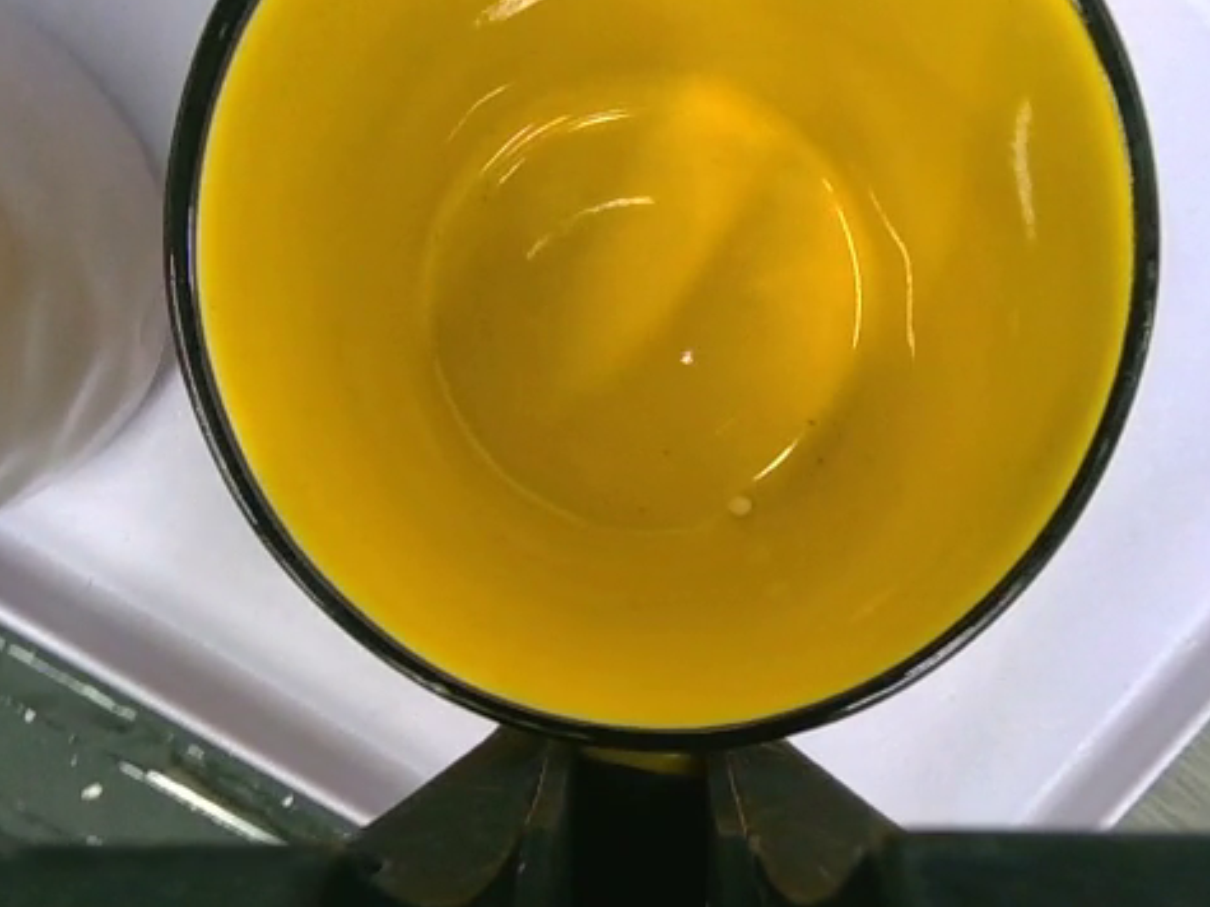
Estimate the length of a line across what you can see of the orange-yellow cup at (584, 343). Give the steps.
Physical size: about 9.0 cm
Endpoints: (182, 343), (1145, 343)
Size in the image = 1145 - 182 = 963 px
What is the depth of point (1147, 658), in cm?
21.0
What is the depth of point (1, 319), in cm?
10.9
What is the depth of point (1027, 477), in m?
0.100
